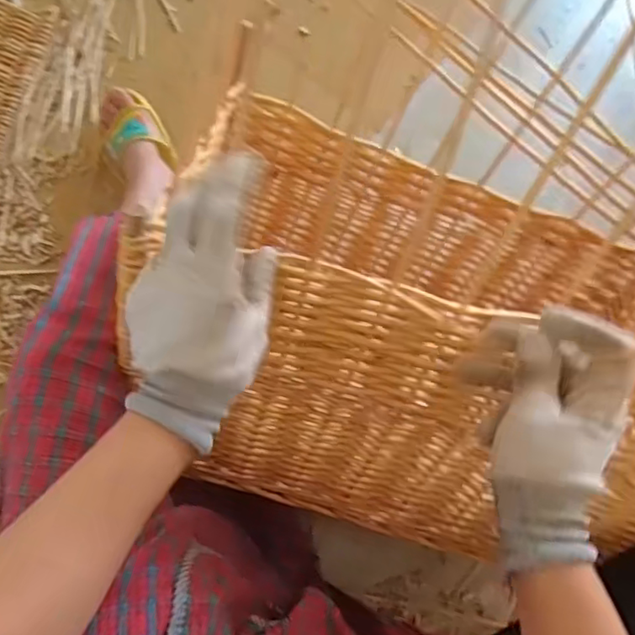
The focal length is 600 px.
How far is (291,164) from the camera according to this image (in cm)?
74.3

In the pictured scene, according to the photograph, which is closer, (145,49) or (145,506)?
(145,506)

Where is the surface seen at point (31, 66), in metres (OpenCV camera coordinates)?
(-0.444, -0.383, 0.910)

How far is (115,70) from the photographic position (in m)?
0.941

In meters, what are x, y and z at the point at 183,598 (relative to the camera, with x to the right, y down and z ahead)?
(-0.109, 0.229, 0.458)

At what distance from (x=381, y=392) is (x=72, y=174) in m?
0.624

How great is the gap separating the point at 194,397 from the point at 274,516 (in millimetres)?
485

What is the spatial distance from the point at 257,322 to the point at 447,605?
0.623 meters

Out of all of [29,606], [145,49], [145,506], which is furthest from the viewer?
[145,49]

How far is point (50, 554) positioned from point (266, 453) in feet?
1.045

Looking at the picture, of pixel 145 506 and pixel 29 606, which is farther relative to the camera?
pixel 145 506

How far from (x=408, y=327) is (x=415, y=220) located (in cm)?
33.6

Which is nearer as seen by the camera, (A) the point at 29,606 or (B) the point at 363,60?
(A) the point at 29,606

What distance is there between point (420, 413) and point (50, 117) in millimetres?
724

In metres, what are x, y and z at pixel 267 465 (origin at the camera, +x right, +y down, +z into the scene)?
(-0.057, 0.163, 0.642)

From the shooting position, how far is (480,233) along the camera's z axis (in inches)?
31.23

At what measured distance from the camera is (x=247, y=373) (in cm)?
38.3

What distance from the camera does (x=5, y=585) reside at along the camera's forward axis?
0.305m

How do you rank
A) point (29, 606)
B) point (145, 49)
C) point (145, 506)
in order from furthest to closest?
point (145, 49) > point (145, 506) > point (29, 606)

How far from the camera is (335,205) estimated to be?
2.560ft

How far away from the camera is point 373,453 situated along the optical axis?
597mm

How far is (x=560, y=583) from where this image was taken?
1.214 ft

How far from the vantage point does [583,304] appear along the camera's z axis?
851 millimetres
